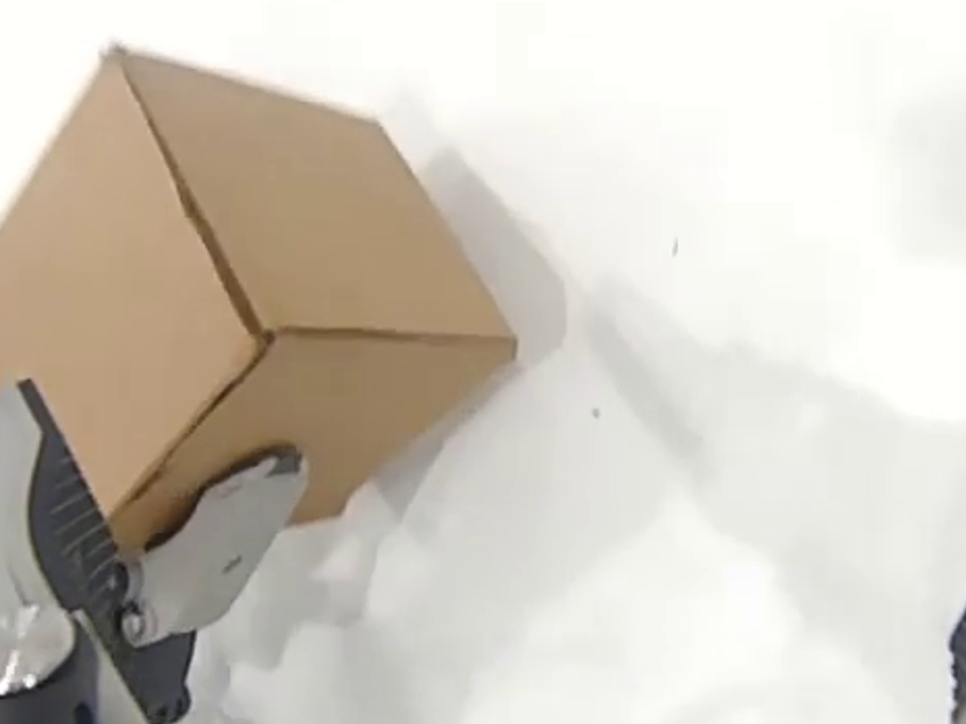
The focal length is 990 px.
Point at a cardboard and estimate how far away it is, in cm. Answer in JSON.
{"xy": [222, 272], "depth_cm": 18.2}
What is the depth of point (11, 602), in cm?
8.4
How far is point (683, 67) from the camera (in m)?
0.245
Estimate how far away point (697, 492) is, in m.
0.240
